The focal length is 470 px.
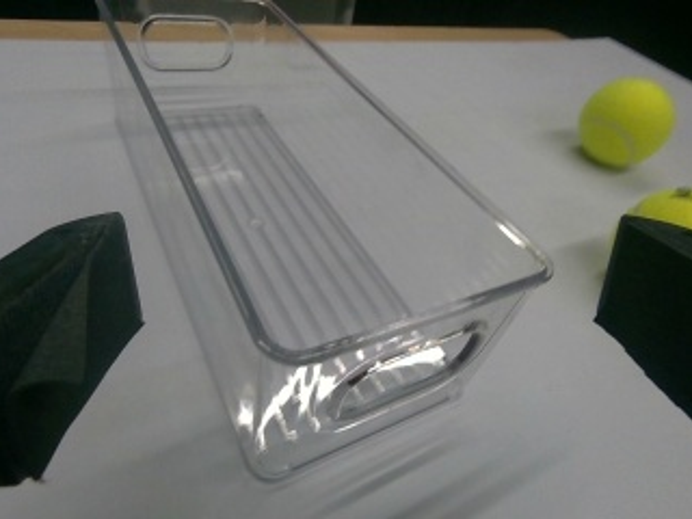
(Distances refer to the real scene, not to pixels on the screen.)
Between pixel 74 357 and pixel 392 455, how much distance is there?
5.01 inches

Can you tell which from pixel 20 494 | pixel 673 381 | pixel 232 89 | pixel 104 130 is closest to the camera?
pixel 673 381

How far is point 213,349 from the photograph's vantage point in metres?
0.183

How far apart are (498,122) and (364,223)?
218 mm

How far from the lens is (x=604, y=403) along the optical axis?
20.5 centimetres

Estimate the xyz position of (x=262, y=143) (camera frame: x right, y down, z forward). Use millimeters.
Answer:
(-54, -75, 302)

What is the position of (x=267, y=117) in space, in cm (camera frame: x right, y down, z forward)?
(-5.4, -9.7, 32.0)

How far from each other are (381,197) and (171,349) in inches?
4.59

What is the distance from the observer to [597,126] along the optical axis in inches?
13.89

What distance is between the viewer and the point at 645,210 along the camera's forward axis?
0.786ft

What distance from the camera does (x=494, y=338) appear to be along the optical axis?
0.164 metres

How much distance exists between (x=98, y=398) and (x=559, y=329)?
20.5 centimetres

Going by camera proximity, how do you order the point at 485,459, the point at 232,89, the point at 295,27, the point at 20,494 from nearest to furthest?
the point at 20,494 → the point at 485,459 → the point at 295,27 → the point at 232,89

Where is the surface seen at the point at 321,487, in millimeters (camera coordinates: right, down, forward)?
(-8, 76, 155)

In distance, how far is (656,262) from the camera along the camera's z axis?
0.078 meters

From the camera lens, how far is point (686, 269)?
0.237 feet

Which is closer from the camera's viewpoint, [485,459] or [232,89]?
[485,459]

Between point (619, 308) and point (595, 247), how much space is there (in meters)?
0.233

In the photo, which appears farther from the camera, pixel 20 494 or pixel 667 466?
pixel 667 466

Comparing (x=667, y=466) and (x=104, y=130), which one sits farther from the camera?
(x=104, y=130)

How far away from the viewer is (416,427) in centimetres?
17.8

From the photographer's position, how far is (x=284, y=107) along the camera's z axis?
293 millimetres

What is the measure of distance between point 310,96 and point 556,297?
17.4 cm
